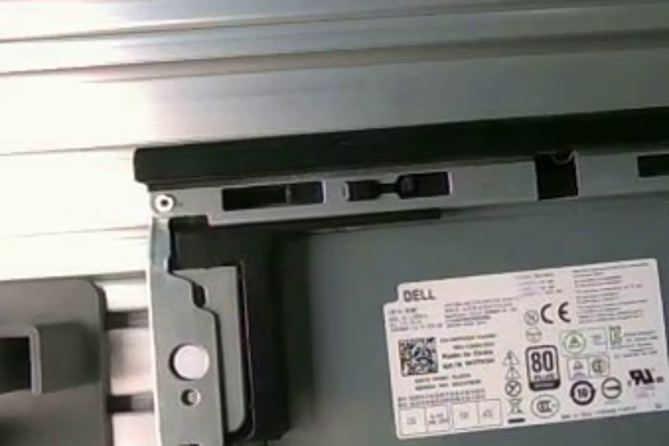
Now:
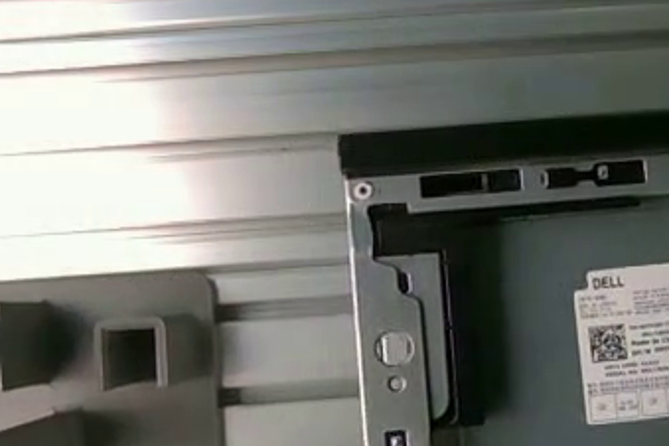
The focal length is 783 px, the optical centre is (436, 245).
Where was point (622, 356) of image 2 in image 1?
[433, 369]
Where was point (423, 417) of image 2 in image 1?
[217, 432]
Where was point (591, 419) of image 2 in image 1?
[400, 433]
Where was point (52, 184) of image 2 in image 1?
out of view
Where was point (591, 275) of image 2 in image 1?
[402, 287]
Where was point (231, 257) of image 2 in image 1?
[121, 264]
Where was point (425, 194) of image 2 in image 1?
[226, 206]
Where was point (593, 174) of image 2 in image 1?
[396, 186]
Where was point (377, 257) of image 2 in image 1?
[173, 270]
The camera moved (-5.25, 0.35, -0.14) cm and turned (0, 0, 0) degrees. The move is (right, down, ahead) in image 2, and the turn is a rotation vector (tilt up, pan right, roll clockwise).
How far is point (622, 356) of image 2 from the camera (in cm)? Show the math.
In image 1: (433, 369)
Lens distortion: small
Corrected for the turn = (433, 369) rotated by (0, 0, 0) degrees = (433, 369)
Parallax in x = 433 - 622 = -189 px
Pixels from centre = 433 - 436 = -3 px
Depth = (focal length * move right - pixels from centre * move ahead) / parallax = (783 * (-5.25) - (-3) * (-0.14)) / (-189) = (-4110.75 - 0.42) / (-189) = -4111.17 / (-189) = 21.8 cm
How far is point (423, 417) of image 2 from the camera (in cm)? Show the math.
In image 1: (217, 432)
Lens distortion: small
Corrected for the turn = (217, 432) rotated by (0, 0, 0) degrees = (217, 432)
Parallax in x = 217 - 423 = -206 px
Pixels from centre = 217 - 436 = -219 px
Depth = (focal length * move right - pixels from centre * move ahead) / parallax = (783 * (-5.25) - (-219) * (-0.14)) / (-206) = (-4110.75 - 30.66) / (-206) = -4141.41 / (-206) = 20.1 cm
